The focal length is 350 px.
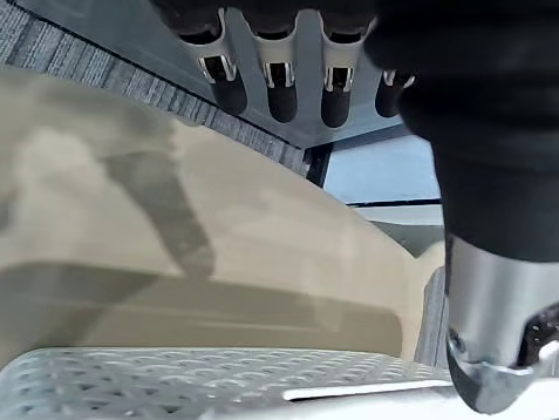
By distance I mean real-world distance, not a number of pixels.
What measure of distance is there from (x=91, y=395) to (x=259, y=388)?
0.046 m

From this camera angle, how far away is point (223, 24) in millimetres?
129

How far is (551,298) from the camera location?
6.4cm

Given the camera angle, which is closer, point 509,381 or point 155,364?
point 509,381

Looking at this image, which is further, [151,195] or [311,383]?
[151,195]

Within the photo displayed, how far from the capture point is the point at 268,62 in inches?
6.27

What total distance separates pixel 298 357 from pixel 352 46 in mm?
168

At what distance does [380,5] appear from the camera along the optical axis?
51mm

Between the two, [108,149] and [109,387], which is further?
[108,149]

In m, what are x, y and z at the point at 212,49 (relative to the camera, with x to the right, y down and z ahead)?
(-0.026, -0.063, 0.139)

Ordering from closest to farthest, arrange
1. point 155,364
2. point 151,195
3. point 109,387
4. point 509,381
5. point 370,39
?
1. point 370,39
2. point 509,381
3. point 109,387
4. point 155,364
5. point 151,195

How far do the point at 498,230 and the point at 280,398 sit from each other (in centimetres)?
7.5

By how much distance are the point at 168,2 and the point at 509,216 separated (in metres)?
0.089

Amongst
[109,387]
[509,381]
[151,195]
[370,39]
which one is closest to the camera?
[370,39]

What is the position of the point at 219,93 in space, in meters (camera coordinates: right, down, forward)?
(-0.028, -0.055, 0.169)

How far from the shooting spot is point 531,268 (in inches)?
2.40

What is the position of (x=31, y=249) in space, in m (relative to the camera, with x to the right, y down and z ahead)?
(-0.110, 0.017, 0.173)

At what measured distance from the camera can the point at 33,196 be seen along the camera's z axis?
0.572ft

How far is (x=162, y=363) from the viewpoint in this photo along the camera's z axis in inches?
6.28

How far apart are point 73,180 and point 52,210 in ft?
0.054

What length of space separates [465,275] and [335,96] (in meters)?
0.128

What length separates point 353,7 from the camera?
0.060 m

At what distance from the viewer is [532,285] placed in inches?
2.48
